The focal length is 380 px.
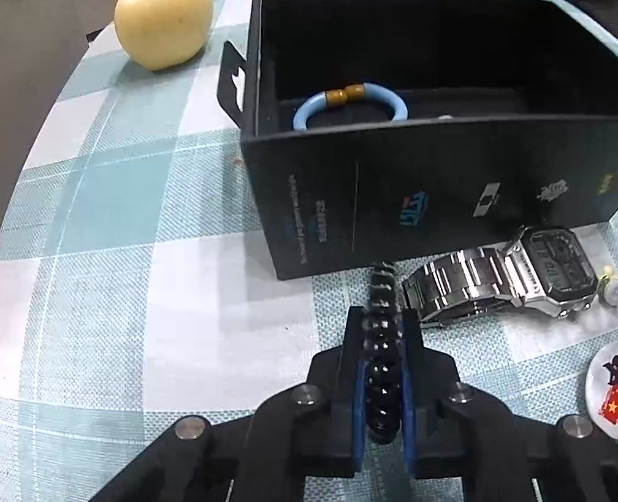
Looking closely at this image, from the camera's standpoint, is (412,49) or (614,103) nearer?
(614,103)

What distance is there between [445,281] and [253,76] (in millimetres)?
93

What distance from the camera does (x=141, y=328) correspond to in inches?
5.58

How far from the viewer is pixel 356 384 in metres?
0.08

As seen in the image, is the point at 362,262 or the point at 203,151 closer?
the point at 362,262

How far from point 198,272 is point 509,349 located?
0.419 ft

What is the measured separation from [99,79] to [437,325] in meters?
0.30

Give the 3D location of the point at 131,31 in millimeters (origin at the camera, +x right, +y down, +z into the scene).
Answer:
(-125, -139, 199)

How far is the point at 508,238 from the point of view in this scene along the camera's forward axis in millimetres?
147

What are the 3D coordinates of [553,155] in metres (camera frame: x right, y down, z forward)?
(0.081, -0.032, 0.104)

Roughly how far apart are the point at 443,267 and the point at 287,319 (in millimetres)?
60

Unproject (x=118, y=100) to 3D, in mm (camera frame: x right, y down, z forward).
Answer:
(-140, -101, 229)

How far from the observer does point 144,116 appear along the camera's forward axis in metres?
0.21

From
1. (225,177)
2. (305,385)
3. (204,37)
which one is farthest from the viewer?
(204,37)

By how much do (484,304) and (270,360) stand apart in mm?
79

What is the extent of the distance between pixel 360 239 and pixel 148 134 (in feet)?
0.50

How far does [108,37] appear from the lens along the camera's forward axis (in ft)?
0.98

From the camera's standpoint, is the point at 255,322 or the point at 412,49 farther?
the point at 412,49

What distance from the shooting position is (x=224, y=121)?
0.20m

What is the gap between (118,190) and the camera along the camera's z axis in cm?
18.3

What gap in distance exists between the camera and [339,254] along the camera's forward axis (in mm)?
138

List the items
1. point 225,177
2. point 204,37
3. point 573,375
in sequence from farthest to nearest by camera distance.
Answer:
point 204,37
point 225,177
point 573,375

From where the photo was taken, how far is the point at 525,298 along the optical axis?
121mm
